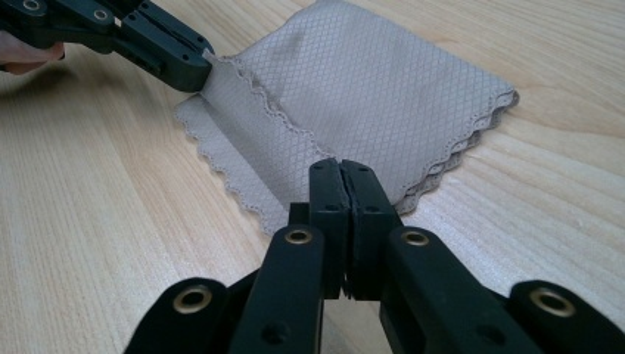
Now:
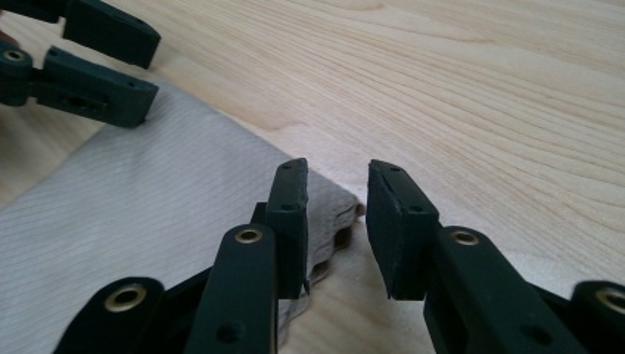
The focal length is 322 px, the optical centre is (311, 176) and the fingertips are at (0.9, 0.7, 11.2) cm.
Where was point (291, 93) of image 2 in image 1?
[441, 19]
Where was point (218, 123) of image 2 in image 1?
[388, 23]
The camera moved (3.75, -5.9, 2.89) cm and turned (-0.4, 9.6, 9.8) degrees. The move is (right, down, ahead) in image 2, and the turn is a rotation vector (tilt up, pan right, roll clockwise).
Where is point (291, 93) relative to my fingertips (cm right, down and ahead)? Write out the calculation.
Same point in image 1: (441, 19)
Lens distortion: small
Without the rotation = (441, 19) rotated by (0.4, -9.6, -9.8) degrees = (355, 9)
Parallax in y = 9 - 93 = -84 px
Pixels from centre = 9 - 176 = -167 px
Depth = (focal length × move down - pixels from centre × move ahead) / parallax = (322 × (-5.9) - (-167) × 2.89) / (-84) = (-1899.8 - (-482.63)) / (-84) = -1417.17 / (-84) = 16.9 cm
Right of the camera = (x - centre x) × depth / focal length = (291 - 311) × 16.9 / 322 = -1.0 cm
Down from the camera = (y - centre y) × depth / focal length = (93 - 176) × 16.9 / 322 = -4.4 cm
From the fingertips = (right, down, depth) - fingertips = (-1.0, -4.4, 16.9) - (0.9, 0.7, 11.2) = (-1.9, -5.1, 5.7) cm
If I closed now, would that point be between the fingertips? no
